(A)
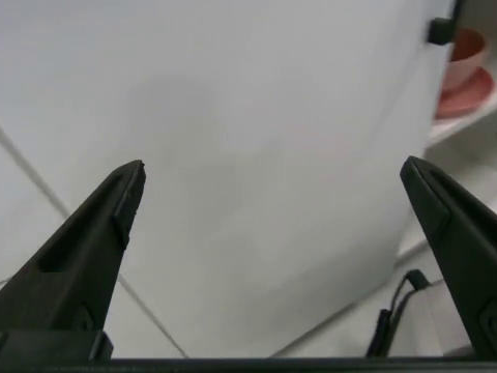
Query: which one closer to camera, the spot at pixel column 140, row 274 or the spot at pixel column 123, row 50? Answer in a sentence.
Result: The nearer to the camera, of the spot at pixel column 140, row 274 and the spot at pixel column 123, row 50, is the spot at pixel column 123, row 50.
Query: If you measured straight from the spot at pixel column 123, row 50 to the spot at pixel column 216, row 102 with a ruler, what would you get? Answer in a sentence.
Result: The distance of the spot at pixel column 123, row 50 from the spot at pixel column 216, row 102 is about 2.7 inches.
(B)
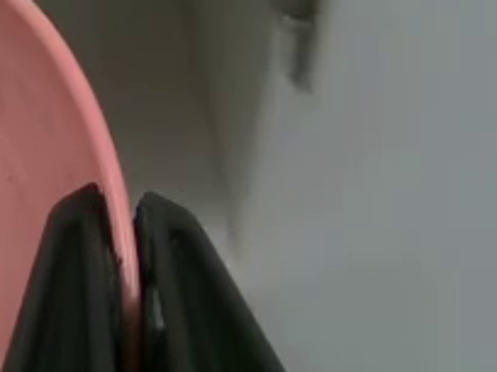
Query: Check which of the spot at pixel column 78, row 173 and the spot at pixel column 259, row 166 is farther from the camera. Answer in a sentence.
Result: Between the spot at pixel column 259, row 166 and the spot at pixel column 78, row 173, the one that lies farther from the camera is the spot at pixel column 259, row 166.
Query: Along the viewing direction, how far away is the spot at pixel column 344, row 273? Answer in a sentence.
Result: Looking through the camera, the spot at pixel column 344, row 273 is about 13.9 inches away.
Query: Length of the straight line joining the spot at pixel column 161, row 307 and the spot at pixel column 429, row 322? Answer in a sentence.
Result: Measured in 3D, the distance from the spot at pixel column 161, row 307 to the spot at pixel column 429, row 322 is 8.4 inches.
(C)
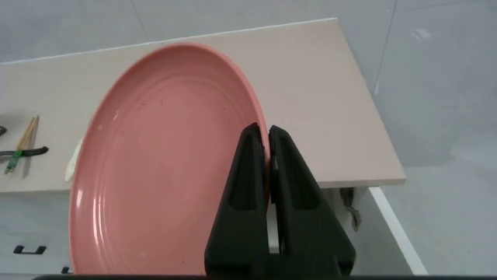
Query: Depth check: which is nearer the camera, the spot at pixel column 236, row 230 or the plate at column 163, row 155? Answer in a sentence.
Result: The spot at pixel column 236, row 230 and the plate at column 163, row 155 differ in depth, and the closer of them is the spot at pixel column 236, row 230.
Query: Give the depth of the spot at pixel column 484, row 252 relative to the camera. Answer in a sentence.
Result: The distance between the camera and the spot at pixel column 484, row 252 comes out to 36.5 inches.
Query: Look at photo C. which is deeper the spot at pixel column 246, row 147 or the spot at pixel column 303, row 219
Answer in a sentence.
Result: Comparing the spot at pixel column 303, row 219 and the spot at pixel column 246, row 147, the more distant object is the spot at pixel column 246, row 147.
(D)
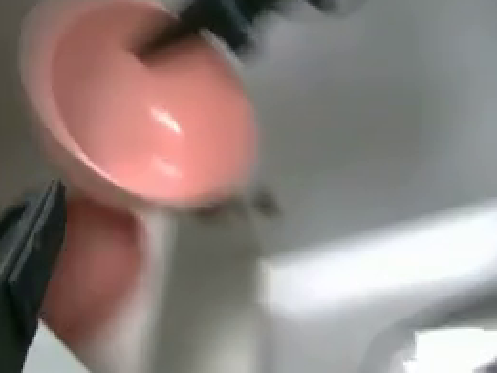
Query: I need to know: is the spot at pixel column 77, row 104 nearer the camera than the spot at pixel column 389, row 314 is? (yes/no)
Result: Yes.
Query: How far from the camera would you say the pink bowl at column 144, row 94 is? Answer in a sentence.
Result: In this image, the depth of the pink bowl at column 144, row 94 is roughly 17.1 inches.
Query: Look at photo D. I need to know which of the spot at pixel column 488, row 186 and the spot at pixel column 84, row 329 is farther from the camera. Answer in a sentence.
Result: Of the spot at pixel column 488, row 186 and the spot at pixel column 84, row 329, the one with the larger depth is the spot at pixel column 488, row 186.
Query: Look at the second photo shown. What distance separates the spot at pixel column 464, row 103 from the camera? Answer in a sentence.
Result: The spot at pixel column 464, row 103 lies at roughly 10.1 inches from the camera.
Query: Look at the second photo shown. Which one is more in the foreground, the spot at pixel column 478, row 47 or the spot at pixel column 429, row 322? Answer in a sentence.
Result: Between the spot at pixel column 478, row 47 and the spot at pixel column 429, row 322, the one closer to the camera is the spot at pixel column 478, row 47.
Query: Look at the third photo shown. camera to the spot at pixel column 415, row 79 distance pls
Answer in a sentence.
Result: The spot at pixel column 415, row 79 is at a depth of 35.2 inches.
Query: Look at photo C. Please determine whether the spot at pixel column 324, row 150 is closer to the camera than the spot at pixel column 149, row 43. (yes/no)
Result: Yes.
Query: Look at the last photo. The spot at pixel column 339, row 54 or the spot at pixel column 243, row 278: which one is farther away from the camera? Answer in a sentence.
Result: Of the two, the spot at pixel column 339, row 54 and the spot at pixel column 243, row 278, the farther is the spot at pixel column 243, row 278.
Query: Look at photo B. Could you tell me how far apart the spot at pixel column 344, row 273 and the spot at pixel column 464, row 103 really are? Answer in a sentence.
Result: distance from the spot at pixel column 344, row 273 to the spot at pixel column 464, row 103 is roughly 4.6 inches
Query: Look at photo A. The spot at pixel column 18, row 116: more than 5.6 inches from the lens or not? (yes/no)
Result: Yes.
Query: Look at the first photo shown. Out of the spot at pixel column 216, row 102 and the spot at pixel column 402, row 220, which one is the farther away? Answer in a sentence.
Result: Between the spot at pixel column 402, row 220 and the spot at pixel column 216, row 102, the one that lies farther from the camera is the spot at pixel column 402, row 220.
